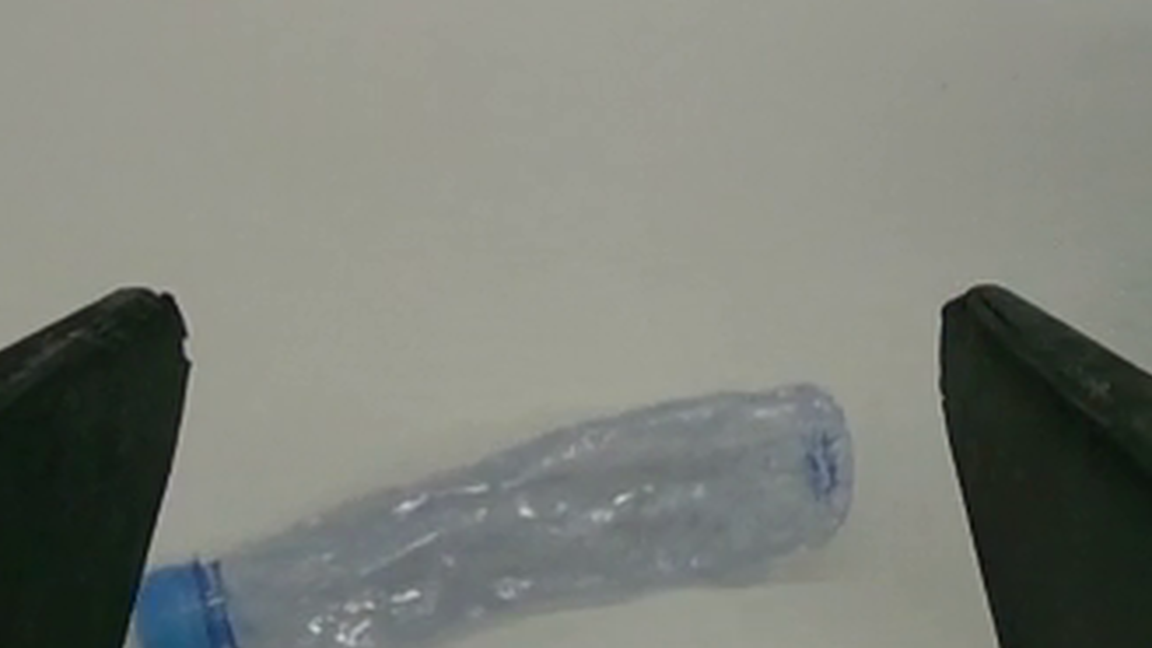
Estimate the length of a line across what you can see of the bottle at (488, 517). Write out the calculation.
True span ≈ 4.8 cm
Edges: (476, 466), (511, 612)
Apparent span = √((511 - 476)² + (612 - 466)²) = 150 px
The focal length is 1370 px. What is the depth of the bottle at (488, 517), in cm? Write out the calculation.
Distance = focal length · true span / apparent span = 1370 · 4.8 / 150 = 43.8 cm
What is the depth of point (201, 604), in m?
0.391
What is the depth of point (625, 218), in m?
0.534
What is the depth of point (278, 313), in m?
0.468
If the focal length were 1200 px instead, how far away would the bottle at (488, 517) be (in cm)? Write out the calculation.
Distance = focal length · true span / apparent span = 1200 · 4.8 / 150 = 38.4 cm
